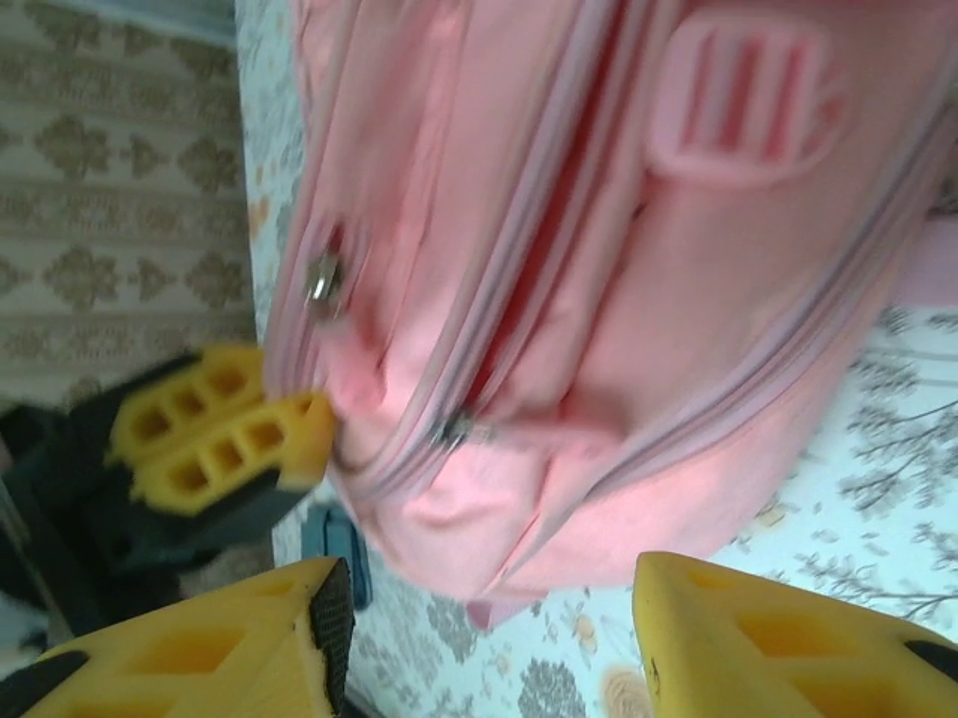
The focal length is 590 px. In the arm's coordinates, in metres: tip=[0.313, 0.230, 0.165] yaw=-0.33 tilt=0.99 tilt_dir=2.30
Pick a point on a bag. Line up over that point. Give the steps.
Bag: at (600, 235)
Where the gripper would land: (868, 458)
Gap right in the picture: about -0.017 m
Gap up in the picture: about 0.063 m
Picture right, in the arm's axes = (cos(yaw), sin(yaw)) = (cos(-0.33), sin(-0.33)) = (0.946, -0.324)
Picture up, in the arm's axes = (-sin(yaw), cos(yaw)) = (0.324, 0.946)
Move = gap right * picture right + gap up * picture up = -0.017 * (0.946, -0.324) + 0.063 * (0.324, 0.946) = (0.004, 0.065) m
New position = tip + move = (0.313, 0.230) + (0.004, 0.065) = (0.317, 0.295) m
Distance to move = sqrt(0.004^2 + 0.065^2) = 0.065 m
Lined up to begin with (within 0.02 m)? 0.065 >= 0.02, so no
